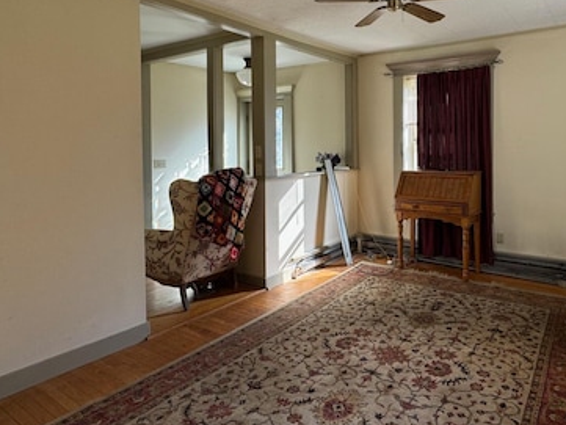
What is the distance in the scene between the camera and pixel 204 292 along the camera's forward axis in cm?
406

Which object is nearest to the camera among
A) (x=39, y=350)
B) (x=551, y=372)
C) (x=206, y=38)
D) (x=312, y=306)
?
(x=551, y=372)

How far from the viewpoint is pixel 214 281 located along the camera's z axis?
4.26 meters

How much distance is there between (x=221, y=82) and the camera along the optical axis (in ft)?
14.0

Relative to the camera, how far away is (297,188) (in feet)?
14.2

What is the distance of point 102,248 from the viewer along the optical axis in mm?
2878

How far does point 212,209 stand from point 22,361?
1.42 metres

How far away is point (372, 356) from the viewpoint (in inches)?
101

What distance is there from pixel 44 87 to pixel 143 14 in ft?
4.92

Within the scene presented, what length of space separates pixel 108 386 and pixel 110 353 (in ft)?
1.30

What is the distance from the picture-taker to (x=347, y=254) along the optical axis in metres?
4.57

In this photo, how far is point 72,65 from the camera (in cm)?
258

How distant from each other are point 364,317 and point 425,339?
55cm

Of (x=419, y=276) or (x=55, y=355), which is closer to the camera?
(x=55, y=355)

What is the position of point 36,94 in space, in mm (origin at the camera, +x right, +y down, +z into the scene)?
(-1350, -695, 2484)

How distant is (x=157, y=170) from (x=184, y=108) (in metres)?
0.95

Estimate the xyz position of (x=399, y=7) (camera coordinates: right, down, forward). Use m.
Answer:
(0.77, -1.37, 2.37)

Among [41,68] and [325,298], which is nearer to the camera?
[41,68]

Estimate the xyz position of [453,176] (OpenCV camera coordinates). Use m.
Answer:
(1.77, -0.37, 3.80)

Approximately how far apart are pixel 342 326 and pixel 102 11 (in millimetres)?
2674

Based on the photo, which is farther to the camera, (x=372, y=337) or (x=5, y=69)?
(x=372, y=337)

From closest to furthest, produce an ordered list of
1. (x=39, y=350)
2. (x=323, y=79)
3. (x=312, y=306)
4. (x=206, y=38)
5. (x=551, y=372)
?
(x=551, y=372) < (x=39, y=350) < (x=312, y=306) < (x=206, y=38) < (x=323, y=79)

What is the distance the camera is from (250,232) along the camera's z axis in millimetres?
4024
